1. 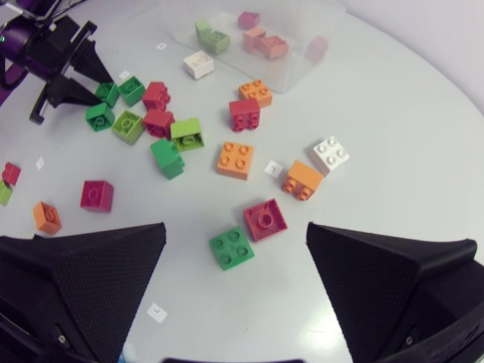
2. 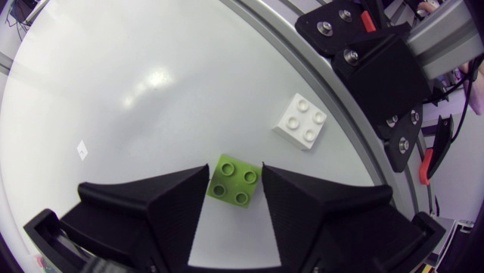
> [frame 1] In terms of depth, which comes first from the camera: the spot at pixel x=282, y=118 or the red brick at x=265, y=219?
the red brick at x=265, y=219
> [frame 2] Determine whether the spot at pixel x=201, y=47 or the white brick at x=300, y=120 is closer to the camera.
the white brick at x=300, y=120
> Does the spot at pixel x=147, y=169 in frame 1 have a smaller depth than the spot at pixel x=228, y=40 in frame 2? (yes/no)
no
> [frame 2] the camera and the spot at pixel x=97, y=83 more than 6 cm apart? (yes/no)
yes
